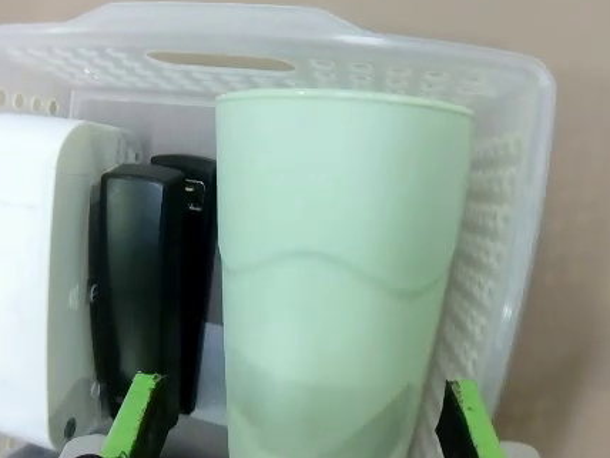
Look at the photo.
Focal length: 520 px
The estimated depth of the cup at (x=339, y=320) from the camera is 0.144 m.
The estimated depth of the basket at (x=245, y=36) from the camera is 0.151 m.
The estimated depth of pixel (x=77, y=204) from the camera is 0.177 m.
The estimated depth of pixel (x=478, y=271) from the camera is 0.178 m.
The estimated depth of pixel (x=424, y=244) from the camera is 0.144 m.
